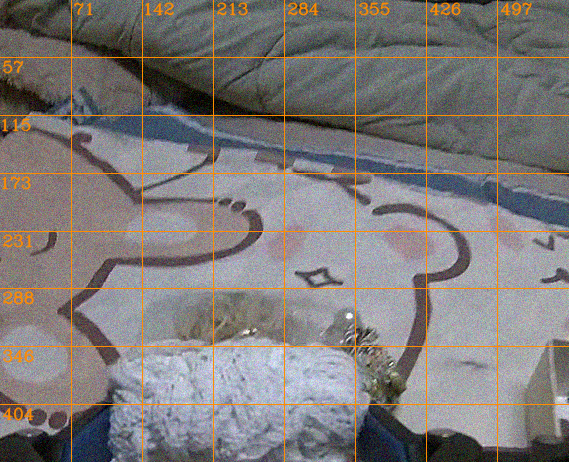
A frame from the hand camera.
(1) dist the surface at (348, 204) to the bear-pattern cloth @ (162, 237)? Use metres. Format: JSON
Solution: {"answer_m": 0.171}
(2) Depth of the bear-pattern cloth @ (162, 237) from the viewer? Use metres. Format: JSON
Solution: {"answer_m": 0.429}
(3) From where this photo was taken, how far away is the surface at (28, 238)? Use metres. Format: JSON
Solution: {"answer_m": 0.432}
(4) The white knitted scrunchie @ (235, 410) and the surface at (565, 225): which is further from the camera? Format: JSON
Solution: {"answer": "surface at (565, 225)"}
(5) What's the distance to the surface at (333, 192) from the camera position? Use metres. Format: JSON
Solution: {"answer_m": 0.472}
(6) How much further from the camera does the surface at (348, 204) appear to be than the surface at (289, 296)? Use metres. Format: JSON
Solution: {"answer_m": 0.095}
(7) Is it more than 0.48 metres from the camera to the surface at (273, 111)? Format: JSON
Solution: {"answer": true}
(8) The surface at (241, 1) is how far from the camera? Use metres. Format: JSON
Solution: {"answer_m": 0.681}
